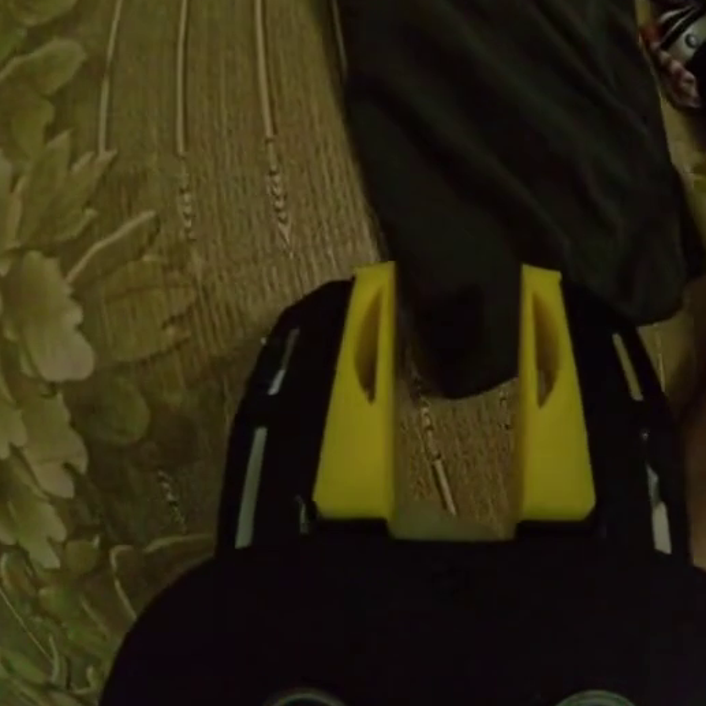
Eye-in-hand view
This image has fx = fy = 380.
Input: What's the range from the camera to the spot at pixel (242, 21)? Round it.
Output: Estimated at 21 cm.
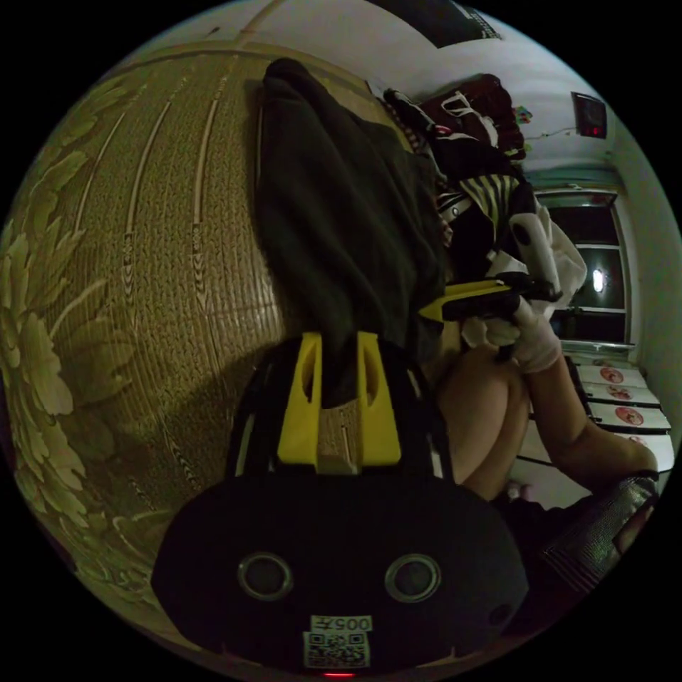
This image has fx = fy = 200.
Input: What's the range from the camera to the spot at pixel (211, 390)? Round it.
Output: Estimated at 13 cm.
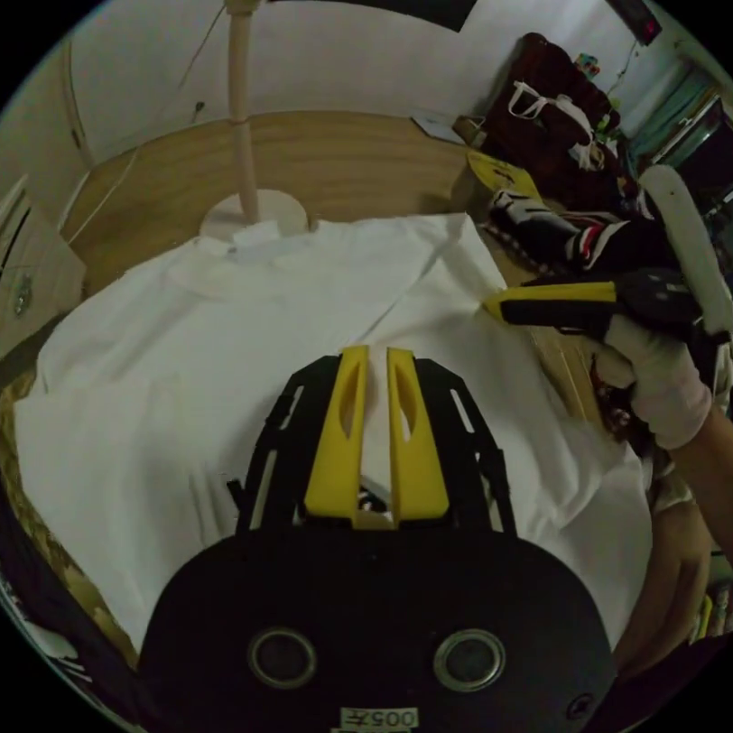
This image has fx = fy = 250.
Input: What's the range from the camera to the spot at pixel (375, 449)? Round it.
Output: Estimated at 19 cm.
